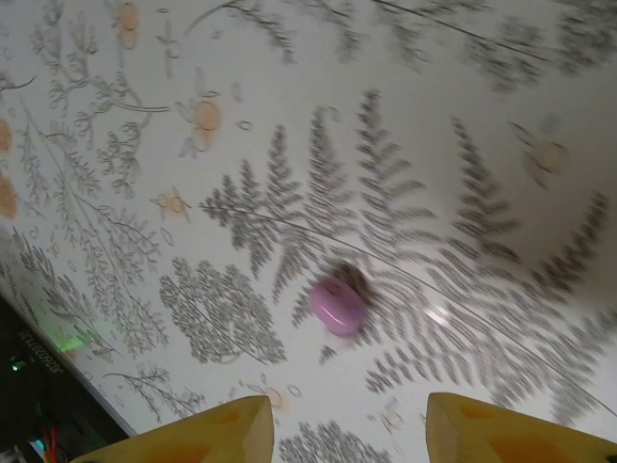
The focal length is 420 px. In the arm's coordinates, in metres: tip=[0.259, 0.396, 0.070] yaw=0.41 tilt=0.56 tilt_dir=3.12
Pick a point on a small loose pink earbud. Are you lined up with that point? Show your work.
Small loose pink earbud: at (339, 304)
Spot straight below the gripper: (428, 329)
Offset right in the image ≈ -0.027 m
Offset up in the image ≈ 0.008 m
Image right, in the arm's axes = (cos(yaw), sin(yaw)) = (cos(0.41), sin(0.41)) = (0.917, 0.399)
Image up, in the arm's axes = (-sin(yaw), cos(yaw)) = (-0.399, 0.917)
Move = offset right × image right + offset up × image up = -0.027 × (0.917, 0.399) + 0.008 × (-0.399, 0.917) = (-0.028, -0.003) m
New position = tip + move = (0.259, 0.396) + (-0.028, -0.003) = (0.231, 0.393) m
Distance to move = √((-0.028)² + (-0.003)²) = 0.028 m
Lined up (within 0.02 m)? 0.028 ≥ 0.02, so no
